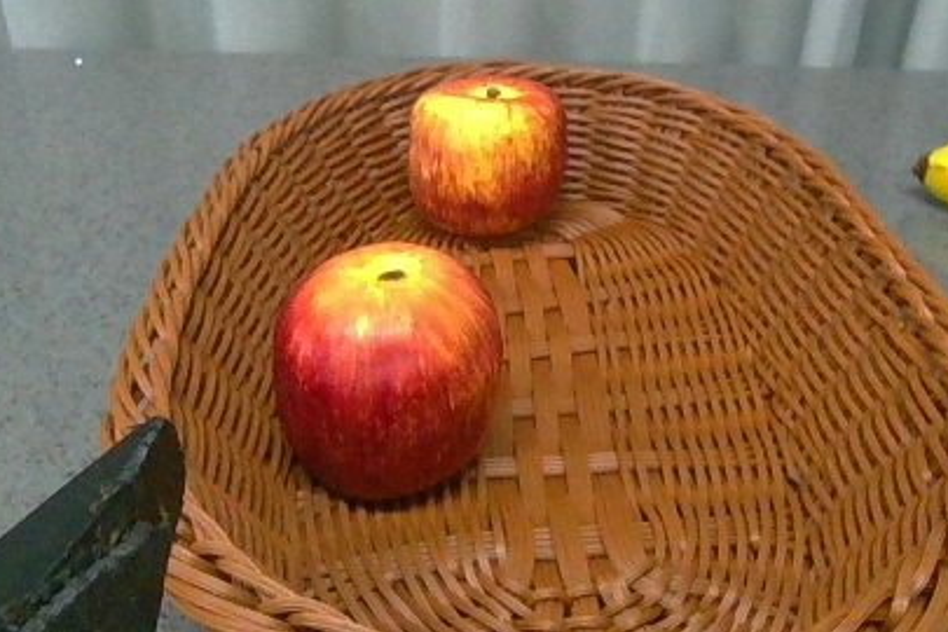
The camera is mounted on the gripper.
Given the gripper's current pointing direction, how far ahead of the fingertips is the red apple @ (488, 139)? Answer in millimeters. Approximately 268 millimeters
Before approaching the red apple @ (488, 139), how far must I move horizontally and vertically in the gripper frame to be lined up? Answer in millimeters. Left 3 millimeters, down 85 millimeters
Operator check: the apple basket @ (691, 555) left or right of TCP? Right
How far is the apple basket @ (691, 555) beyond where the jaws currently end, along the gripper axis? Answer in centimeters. Approximately 10.1 centimeters
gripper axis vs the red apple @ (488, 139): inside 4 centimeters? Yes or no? No
